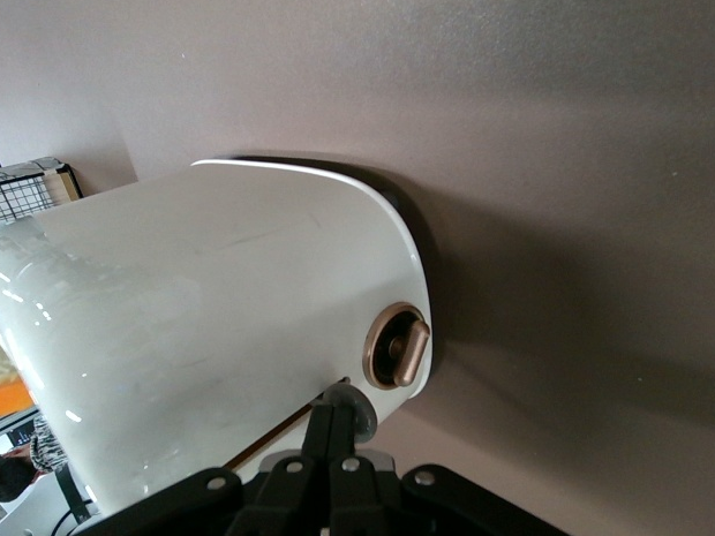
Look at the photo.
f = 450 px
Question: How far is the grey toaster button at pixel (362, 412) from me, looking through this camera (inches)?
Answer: 6.2

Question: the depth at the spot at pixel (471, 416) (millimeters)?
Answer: 245

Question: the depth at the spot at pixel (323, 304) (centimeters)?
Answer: 17.1

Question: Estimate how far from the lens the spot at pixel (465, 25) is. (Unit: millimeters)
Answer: 163

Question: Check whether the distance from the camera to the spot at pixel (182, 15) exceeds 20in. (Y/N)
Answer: N

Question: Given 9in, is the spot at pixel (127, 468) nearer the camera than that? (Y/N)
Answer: Y

